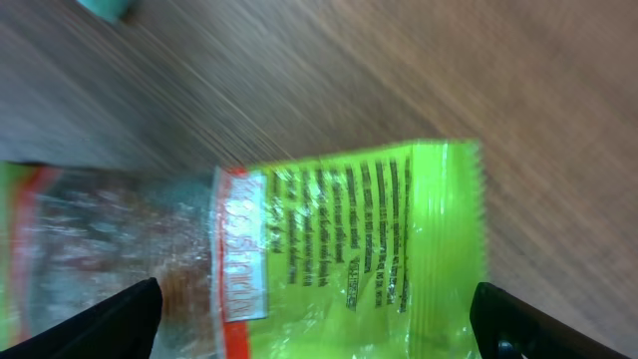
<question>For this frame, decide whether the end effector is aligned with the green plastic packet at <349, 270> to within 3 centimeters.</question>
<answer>Yes</answer>
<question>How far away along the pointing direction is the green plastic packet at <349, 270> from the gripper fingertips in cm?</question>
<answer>0.6</answer>
